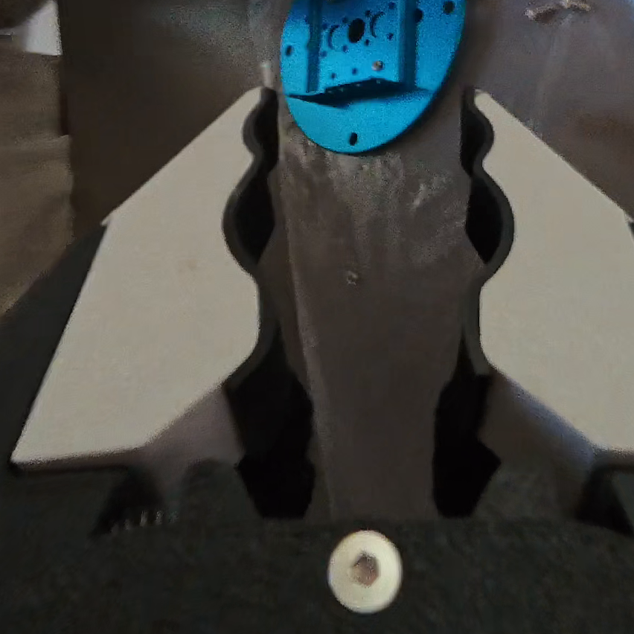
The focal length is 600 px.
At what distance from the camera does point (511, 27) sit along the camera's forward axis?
5.75 inches

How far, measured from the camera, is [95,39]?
314mm

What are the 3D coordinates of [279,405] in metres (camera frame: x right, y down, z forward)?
(-0.004, 0.010, 0.083)

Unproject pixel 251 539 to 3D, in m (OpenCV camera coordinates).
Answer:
(-0.005, 0.018, 0.059)

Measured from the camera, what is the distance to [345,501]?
199mm

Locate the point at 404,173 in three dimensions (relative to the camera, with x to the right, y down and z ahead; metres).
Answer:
(0.027, -0.045, 0.175)

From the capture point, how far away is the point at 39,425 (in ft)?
0.241

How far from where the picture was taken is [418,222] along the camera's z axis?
0.173 meters

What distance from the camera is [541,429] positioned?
69 millimetres

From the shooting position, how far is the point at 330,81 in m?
0.188

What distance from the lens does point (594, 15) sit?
0.130 meters

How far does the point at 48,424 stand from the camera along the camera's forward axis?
73 millimetres
